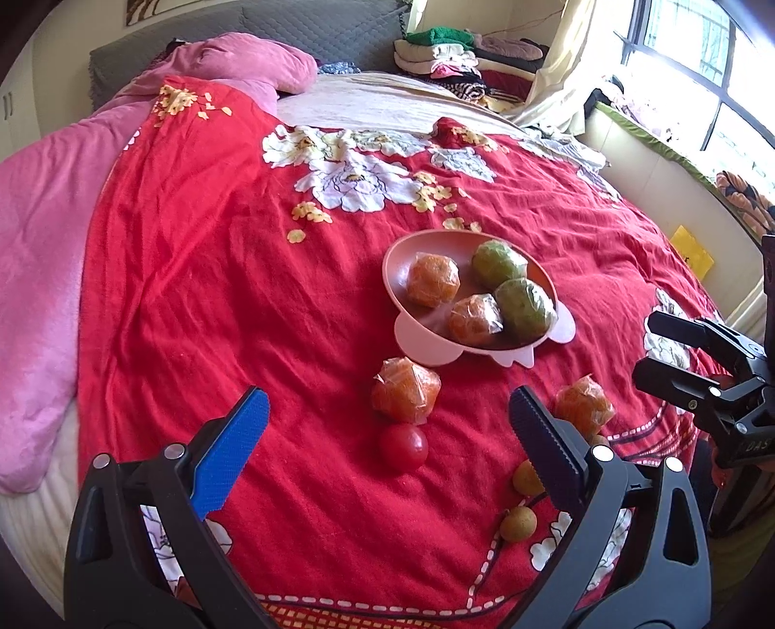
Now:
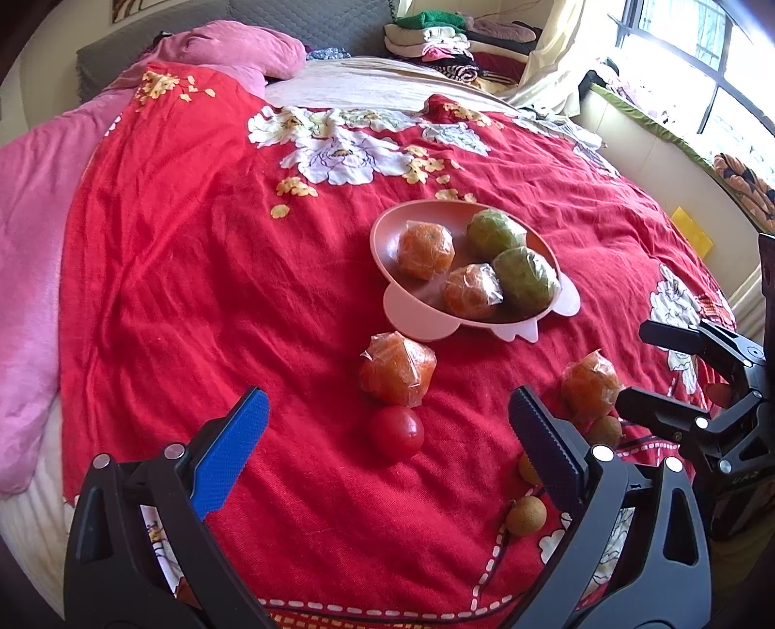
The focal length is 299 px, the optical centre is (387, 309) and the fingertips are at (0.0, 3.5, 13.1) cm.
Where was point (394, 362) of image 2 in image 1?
[403, 385]
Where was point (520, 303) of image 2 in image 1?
[518, 331]
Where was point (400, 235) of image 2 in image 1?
[410, 265]
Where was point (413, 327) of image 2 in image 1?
[421, 353]
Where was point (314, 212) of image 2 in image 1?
[329, 239]
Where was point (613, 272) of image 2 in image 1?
[609, 299]
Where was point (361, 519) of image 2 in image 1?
[371, 524]
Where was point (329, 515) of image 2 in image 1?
[342, 519]
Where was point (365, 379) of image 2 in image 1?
[377, 399]
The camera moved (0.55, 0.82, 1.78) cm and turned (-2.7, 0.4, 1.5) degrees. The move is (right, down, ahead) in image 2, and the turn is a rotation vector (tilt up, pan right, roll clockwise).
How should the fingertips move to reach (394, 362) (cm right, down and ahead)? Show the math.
Match in image 1: (403, 385)
Lens distortion: small
Corrected for the turn = (403, 385) rotated by (2.7, -0.4, -1.5) degrees = (403, 370)
Shift in x = 403 - 394 = 9 px, too small to triangulate
Estimated depth ≈ 14.6 cm
Right of the camera = (x - centre x) × depth / focal length = (394 - 387) × 14.6 / 299 = 0.3 cm
Down from the camera = (y - centre y) × depth / focal length = (362 - 309) × 14.6 / 299 = 2.6 cm
Offset = (right, down, depth) - fingertips = (0.3, 2.6, 14.6) - (0.0, 3.5, 13.1) = (0.3, -0.9, 1.5) cm
Would the fingertips close on that exact spot? no
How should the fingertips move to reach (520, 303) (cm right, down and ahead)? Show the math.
Match in image 1: (518, 331)
Lens distortion: too large to triangulate
Estimated depth ≈ 18.6 cm
Right of the camera ≈ 8.9 cm
Down from the camera ≈ -0.4 cm
Offset = (right, down, depth) - fingertips = (8.9, -0.4, 18.6) - (0.0, 3.5, 13.1) = (8.9, -3.9, 5.5) cm
Would the fingertips close on that exact spot? no
